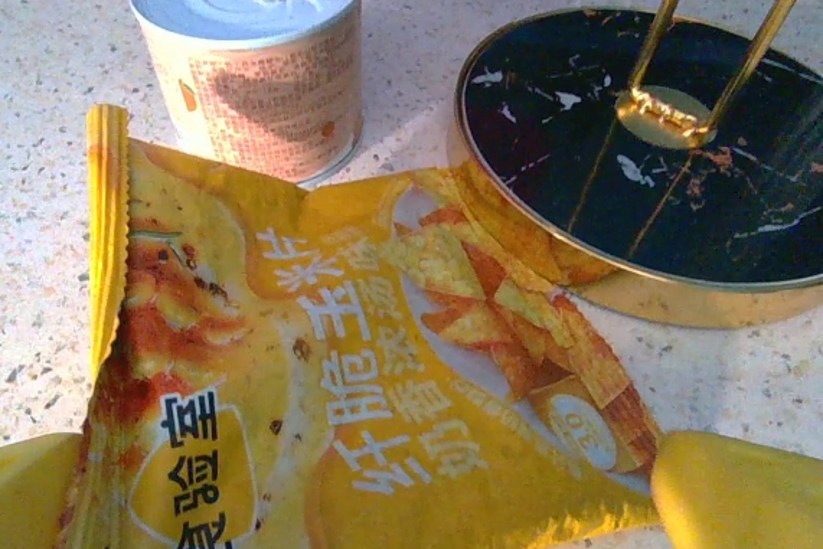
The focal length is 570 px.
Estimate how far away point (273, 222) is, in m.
0.167
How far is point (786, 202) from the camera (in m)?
0.180
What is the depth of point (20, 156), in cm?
22.0
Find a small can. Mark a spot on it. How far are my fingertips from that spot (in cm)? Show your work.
Where the fingertips would meet: pixel (372, 463), depth ~ 9.3 cm
Small can: pixel (251, 38), depth ~ 16.2 cm
Forward = object depth - fingertip depth = 16.2 - 9.3 = 6.9 cm
Right of the fingertips ~ -3.4 cm
Down from the fingertips ~ -9.7 cm
Straight-line distance = sqrt(forward**2 + right**2 + down**2) = sqrt(6.9**2 + (-3.4)**2 + (-9.7)**2) = 12.4 cm
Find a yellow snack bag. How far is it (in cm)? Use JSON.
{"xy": [333, 392], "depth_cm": 12.8}
